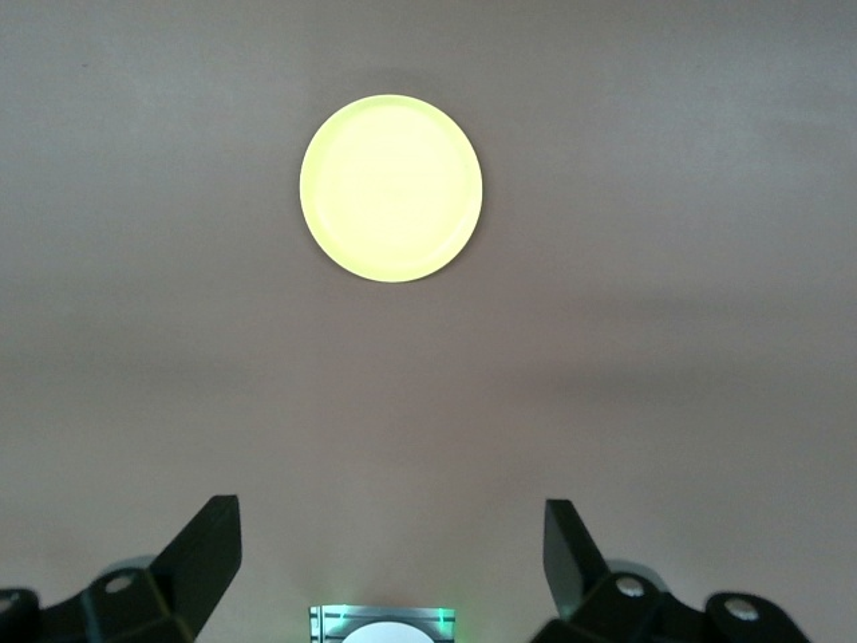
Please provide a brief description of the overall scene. A single bright yellow item that resembles a plate rests on a plain greyish-brown surface. Black gripper fingers are visible at the lower left and lower right. Between them, at the bottom edge, is part of a device with a white curved shape and greenish highlights.
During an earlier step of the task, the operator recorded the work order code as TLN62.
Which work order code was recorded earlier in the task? The recorded work order code was TLN62.
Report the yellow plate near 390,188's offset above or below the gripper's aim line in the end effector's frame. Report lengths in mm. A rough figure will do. up by 156 millimetres
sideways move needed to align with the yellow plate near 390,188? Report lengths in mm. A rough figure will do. left by 29 millimetres
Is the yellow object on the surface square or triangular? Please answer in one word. Round
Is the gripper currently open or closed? The gripper is open.
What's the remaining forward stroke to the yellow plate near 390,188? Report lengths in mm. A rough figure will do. 397 millimetres
